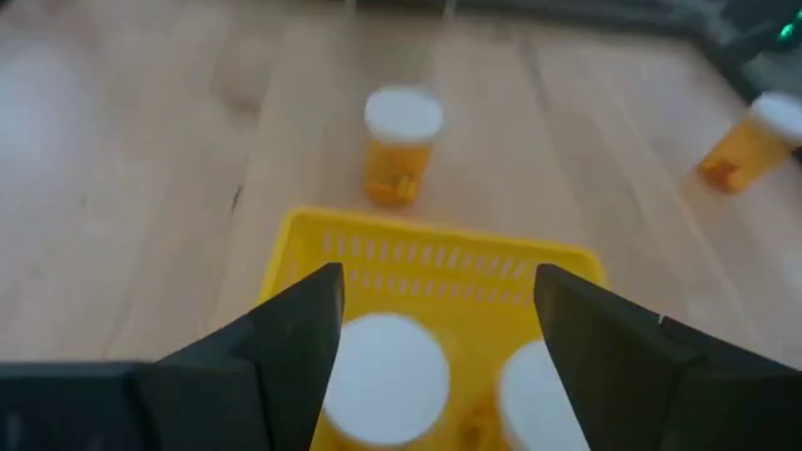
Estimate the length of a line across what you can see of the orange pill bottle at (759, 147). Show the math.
True size ≈ 4.2 cm
Endpoints: (737, 125), (777, 165)
Size in pixels = √((777 − 737)² + (165 − 125)²) = 57 px
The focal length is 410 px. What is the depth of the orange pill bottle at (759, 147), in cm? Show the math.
Distance = focal length × true size ÷ size in pixels = 410 × 4.2 ÷ 57 = 30.2 cm
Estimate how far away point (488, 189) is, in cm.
29.7
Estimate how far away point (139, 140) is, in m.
0.275
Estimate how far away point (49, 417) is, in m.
0.036
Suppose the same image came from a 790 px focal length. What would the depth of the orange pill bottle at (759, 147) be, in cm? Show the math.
Distance = focal length × true size ÷ size in pixels = 790 × 4.2 ÷ 57 = 58.2 cm
